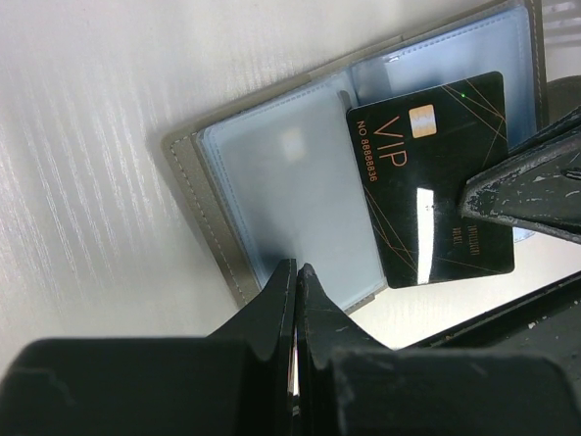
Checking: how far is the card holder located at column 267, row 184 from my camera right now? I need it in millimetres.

approximately 140mm

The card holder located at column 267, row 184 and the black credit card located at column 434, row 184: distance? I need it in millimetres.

approximately 65mm

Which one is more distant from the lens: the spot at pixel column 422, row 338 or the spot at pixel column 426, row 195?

the spot at pixel column 422, row 338

